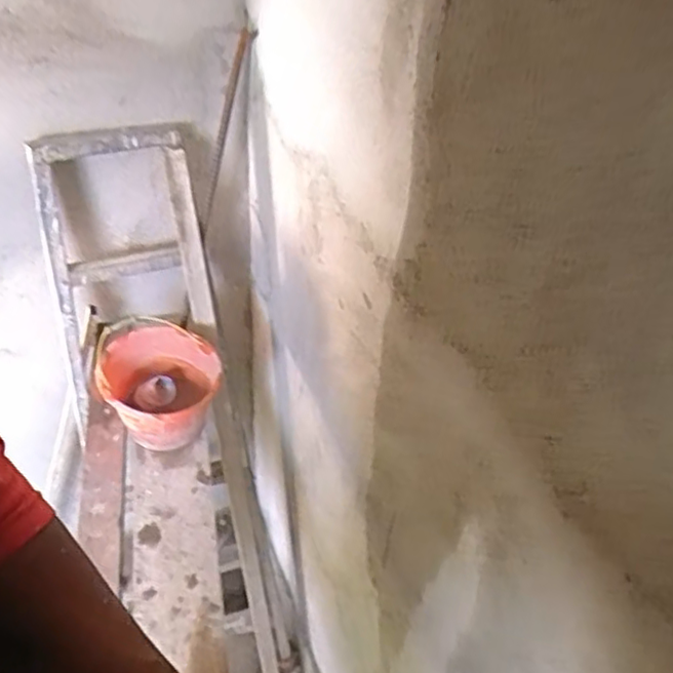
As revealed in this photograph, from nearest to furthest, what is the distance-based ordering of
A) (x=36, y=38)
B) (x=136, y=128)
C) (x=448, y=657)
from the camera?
(x=448, y=657)
(x=36, y=38)
(x=136, y=128)

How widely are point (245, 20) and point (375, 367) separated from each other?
815 mm

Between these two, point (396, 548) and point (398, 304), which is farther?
point (396, 548)

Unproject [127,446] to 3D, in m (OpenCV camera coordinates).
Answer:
(-0.503, 0.266, 1.614)

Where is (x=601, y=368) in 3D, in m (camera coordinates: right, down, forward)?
(0.258, 0.031, 0.651)

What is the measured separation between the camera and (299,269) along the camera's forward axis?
5.131 feet

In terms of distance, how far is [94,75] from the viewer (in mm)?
1489

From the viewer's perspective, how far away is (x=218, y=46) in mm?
1508

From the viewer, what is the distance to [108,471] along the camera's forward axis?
5.228ft

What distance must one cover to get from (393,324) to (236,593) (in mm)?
1617

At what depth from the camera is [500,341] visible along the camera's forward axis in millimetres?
822

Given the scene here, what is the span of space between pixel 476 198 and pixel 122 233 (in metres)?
1.26

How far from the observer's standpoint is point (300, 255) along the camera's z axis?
153.6 cm

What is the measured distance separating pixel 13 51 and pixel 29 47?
38 millimetres

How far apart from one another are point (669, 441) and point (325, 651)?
2119mm

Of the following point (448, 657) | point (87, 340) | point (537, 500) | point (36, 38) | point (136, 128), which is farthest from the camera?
point (87, 340)

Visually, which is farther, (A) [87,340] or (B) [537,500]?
(A) [87,340]

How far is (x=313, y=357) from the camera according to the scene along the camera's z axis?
64.21 inches

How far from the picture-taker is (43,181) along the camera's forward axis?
147.5cm

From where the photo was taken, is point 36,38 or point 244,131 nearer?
point 36,38

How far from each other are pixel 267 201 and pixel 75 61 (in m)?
0.53

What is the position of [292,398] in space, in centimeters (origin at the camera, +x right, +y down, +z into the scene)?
(-12.1, 17.3, 186.6)

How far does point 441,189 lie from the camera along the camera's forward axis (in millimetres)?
869
